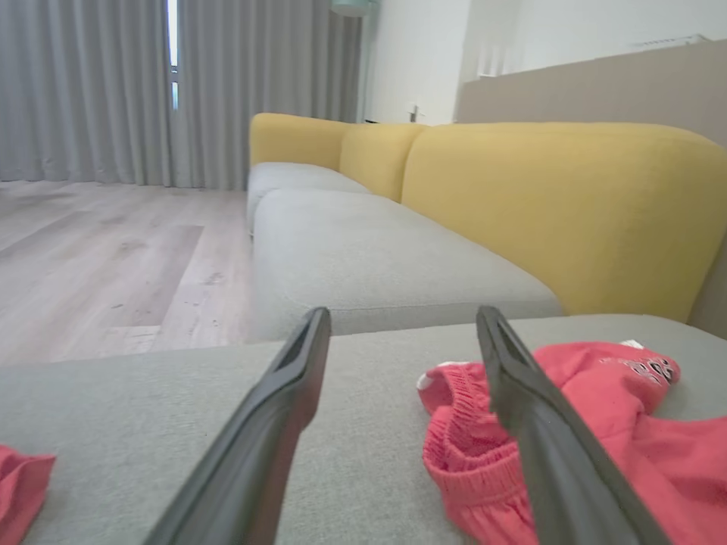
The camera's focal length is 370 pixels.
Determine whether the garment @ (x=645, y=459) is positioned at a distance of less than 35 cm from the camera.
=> yes
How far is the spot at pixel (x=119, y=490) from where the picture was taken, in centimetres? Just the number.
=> 20.1
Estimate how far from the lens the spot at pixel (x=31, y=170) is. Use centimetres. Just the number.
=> 292.4
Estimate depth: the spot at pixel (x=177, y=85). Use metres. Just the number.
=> 3.017
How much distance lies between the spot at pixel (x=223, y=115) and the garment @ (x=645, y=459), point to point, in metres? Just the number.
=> 3.511
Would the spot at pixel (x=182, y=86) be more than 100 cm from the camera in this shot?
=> yes
